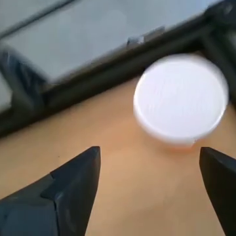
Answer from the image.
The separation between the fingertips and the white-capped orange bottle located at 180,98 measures 3.1cm.
